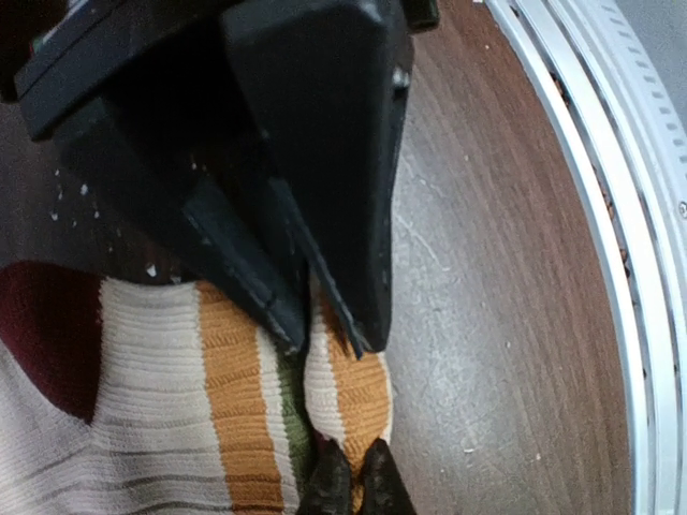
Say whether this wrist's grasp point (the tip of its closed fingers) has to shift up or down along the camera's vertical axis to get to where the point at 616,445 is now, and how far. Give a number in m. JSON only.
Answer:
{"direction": "down", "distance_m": 0.030}

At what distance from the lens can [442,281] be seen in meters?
0.12

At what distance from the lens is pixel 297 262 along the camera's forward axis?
99 mm

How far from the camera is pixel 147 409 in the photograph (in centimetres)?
9.1

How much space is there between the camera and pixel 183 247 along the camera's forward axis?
0.07 meters

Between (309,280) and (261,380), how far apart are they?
32 mm

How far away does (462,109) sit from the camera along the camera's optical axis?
127 millimetres

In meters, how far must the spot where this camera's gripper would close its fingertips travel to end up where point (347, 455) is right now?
0.01

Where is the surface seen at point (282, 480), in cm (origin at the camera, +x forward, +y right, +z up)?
(9.5, -2.1, -6.4)

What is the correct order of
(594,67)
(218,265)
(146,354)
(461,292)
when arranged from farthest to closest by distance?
1. (594,67)
2. (461,292)
3. (146,354)
4. (218,265)

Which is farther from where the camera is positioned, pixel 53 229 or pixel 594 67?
pixel 594 67

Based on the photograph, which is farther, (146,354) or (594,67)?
(594,67)

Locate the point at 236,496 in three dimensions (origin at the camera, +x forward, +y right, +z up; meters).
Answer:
(0.093, -0.036, -0.071)

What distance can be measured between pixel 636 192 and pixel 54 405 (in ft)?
0.85

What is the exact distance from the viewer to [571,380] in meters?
0.12

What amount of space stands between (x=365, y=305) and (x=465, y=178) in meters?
0.07

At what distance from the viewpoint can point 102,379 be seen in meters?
0.09

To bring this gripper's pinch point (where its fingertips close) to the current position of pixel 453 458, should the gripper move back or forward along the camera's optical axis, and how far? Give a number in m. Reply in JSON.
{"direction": "forward", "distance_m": 0.018}

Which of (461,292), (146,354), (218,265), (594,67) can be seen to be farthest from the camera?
(594,67)

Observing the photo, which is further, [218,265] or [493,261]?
[493,261]

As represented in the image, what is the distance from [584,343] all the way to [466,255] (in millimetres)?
66

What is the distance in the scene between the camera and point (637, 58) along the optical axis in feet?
0.51

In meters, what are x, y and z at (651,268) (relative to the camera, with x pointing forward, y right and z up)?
(0.137, 0.147, 0.000)

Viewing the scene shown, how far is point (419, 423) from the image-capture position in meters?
0.11

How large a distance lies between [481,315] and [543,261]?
0.04 m

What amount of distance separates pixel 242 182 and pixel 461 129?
0.08m

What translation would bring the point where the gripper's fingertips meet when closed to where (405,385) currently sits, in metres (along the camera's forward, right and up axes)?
(0.018, 0.016, 0.015)
